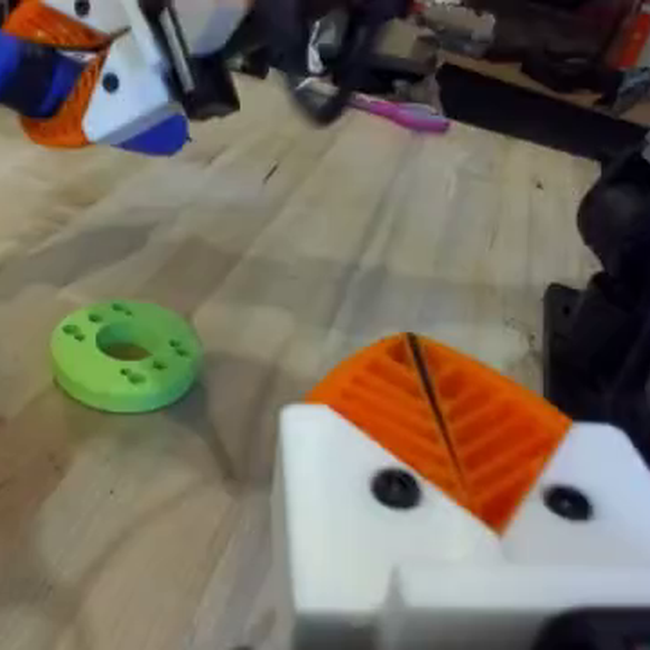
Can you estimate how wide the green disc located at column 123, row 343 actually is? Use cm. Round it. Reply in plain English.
For the green disc located at column 123, row 343, the width is 9cm.

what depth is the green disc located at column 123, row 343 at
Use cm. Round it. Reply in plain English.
From where the picture was taken, the green disc located at column 123, row 343 is about 42cm away.

